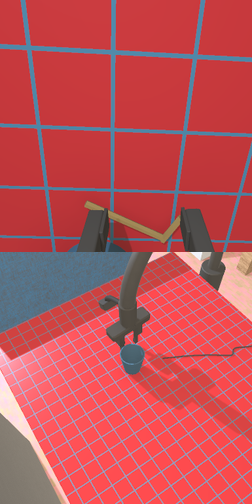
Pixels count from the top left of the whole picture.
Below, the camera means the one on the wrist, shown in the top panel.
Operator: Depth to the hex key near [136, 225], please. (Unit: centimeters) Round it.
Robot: 15 cm
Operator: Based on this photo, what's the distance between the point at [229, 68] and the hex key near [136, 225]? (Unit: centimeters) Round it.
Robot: 11 cm
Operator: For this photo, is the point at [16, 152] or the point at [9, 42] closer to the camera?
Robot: the point at [9, 42]
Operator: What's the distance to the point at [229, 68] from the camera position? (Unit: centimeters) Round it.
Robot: 11 cm
